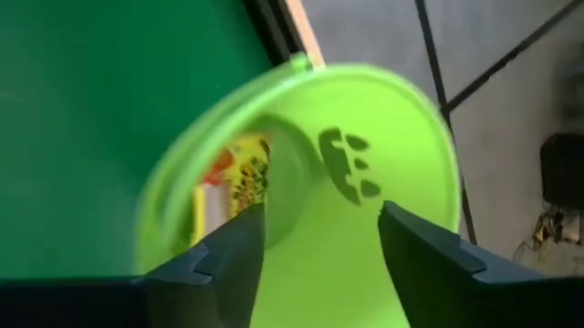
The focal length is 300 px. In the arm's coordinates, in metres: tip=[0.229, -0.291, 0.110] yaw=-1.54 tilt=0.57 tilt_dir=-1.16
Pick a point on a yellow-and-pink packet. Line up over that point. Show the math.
Yellow-and-pink packet: pixel (236, 182)
Spot straight below the gripper: (245, 176)
Offset right in the image ≈ -0.007 m
Offset up in the image ≈ -0.003 m
Image right, in the arm's axes = (cos(yaw), sin(yaw)) = (cos(-1.54), sin(-1.54)) = (0.031, -1.000)
Image up, in the arm's axes = (-sin(yaw), cos(yaw)) = (1.000, 0.031)
Move = offset right × image right + offset up × image up = -0.007 × (0.031, -1.000) + (-0.003) × (1.000, 0.031) = (-0.003, 0.007) m
Target = tip + move = (0.229, -0.291) + (-0.003, 0.007) = (0.226, -0.284) m
Length of the move = √((-0.003)² + 0.007²) = 0.008 m
Lined up already (within 0.02 m)? 0.008 < 0.02, so yes
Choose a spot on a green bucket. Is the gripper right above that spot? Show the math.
Green bucket: pixel (411, 118)
Spot straight below the gripper: (245, 176)
Offset right in the image ≈ 0.051 m
Offset up in the image ≈ 0.034 m
Image right, in the arm's axes = (cos(yaw), sin(yaw)) = (cos(-1.54), sin(-1.54)) = (0.031, -1.000)
Image up, in the arm's axes = (-sin(yaw), cos(yaw)) = (1.000, 0.031)
Move = offset right × image right + offset up × image up = 0.051 × (0.031, -1.000) + 0.034 × (1.000, 0.031) = (0.036, -0.050) m
Target = tip + move = (0.229, -0.291) + (0.036, -0.050) = (0.265, -0.341) m
Length of the move = √(0.036² + (-0.050)²) = 0.062 m
Lined up (within 0.02 m)? 0.062 ≥ 0.02, so no
